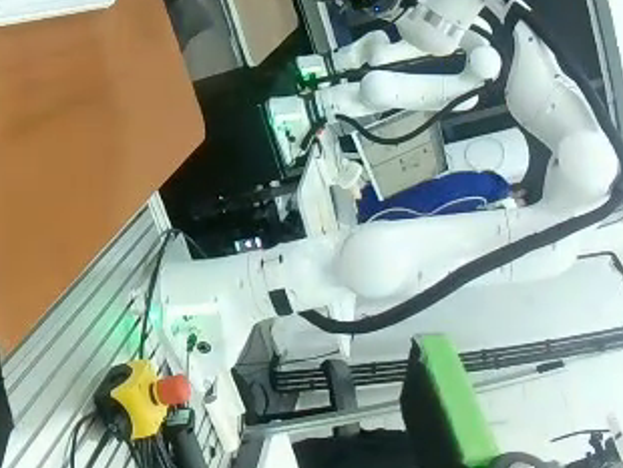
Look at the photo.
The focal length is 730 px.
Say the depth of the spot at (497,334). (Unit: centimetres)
306.5 centimetres
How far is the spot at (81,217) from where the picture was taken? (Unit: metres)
0.733 metres
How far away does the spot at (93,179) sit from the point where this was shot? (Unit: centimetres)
77.6 centimetres
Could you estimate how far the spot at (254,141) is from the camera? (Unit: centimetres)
208.1 centimetres
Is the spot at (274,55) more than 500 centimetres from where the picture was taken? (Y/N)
N
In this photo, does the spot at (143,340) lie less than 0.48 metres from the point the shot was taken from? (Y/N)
N
